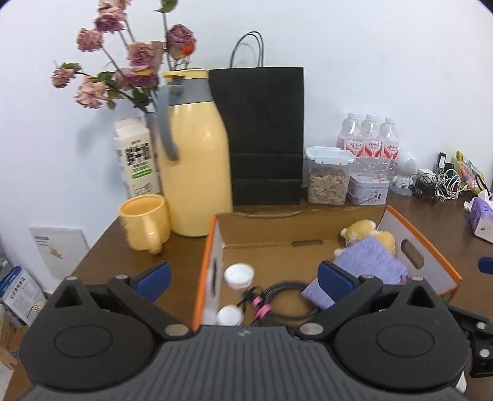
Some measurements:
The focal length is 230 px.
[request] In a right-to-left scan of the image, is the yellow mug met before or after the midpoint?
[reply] after
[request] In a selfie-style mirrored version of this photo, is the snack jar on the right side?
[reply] no
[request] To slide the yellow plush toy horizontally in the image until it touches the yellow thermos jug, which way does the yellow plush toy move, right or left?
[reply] left
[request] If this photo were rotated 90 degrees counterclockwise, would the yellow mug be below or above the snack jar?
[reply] below
